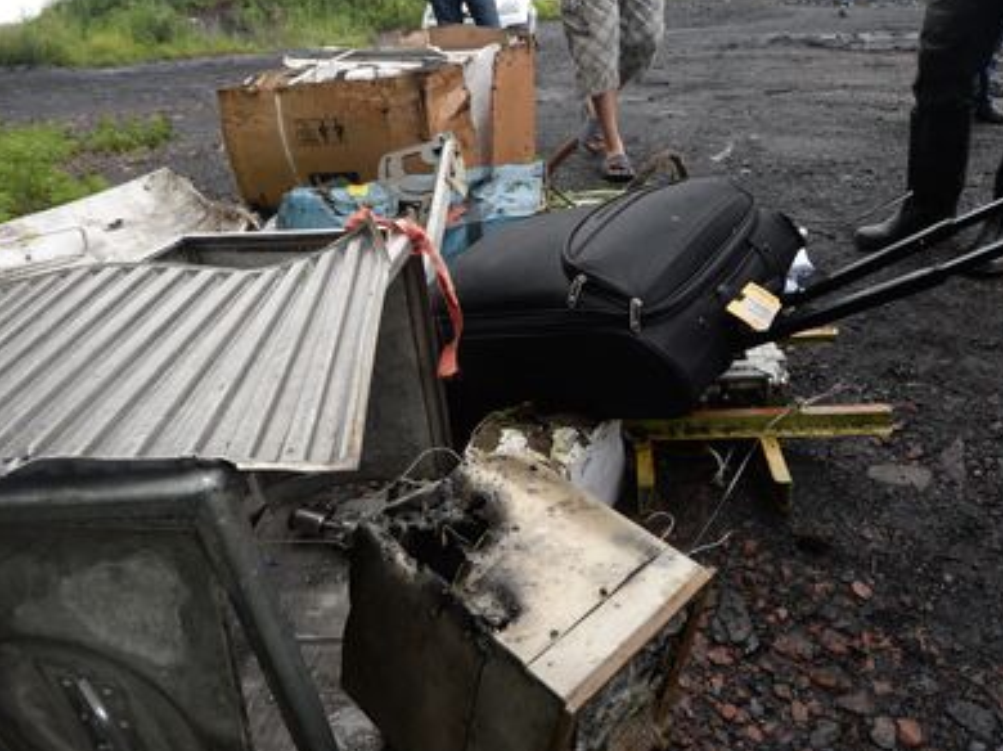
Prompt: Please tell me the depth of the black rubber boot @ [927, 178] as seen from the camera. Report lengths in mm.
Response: 1585 millimeters.

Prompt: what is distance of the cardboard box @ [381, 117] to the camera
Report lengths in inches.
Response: 64.4 inches.

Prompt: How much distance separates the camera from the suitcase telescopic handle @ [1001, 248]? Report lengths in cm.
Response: 101.3 centimeters.

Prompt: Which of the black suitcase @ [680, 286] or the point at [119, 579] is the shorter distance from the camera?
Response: The point at [119, 579].

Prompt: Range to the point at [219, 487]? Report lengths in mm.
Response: 600 millimeters.

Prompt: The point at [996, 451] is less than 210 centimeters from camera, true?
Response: Yes.

